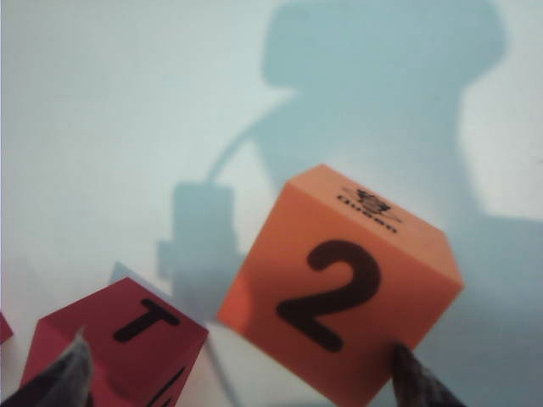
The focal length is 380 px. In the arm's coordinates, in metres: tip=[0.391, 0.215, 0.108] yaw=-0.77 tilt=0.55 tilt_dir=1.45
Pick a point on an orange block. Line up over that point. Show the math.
Orange block: at (339, 287)
Where the gripper would land: (273, 318)
Error right in the picture ≈ 0.020 m
Error up in the picture ≈ 0.012 m
Picture right, in the arm's axes = (cos(yaw), sin(yaw)) = (cos(-0.77), sin(-0.77)) = (0.718, -0.696)
Picture up, in the arm's axes = (-sin(yaw), cos(yaw)) = (0.696, 0.718)
Move = error right × picture right + error up × picture up = 0.020 × (0.718, -0.696) + 0.012 × (0.696, 0.718) = (0.023, -0.005) m
New position = tip + move = (0.391, 0.215) + (0.023, -0.005) = (0.414, 0.210) m
Length of the move = √(0.023² + (-0.005)²) = 0.024 m
Lined up before the move (within 0.02 m)? 0.024 ≥ 0.02, so no
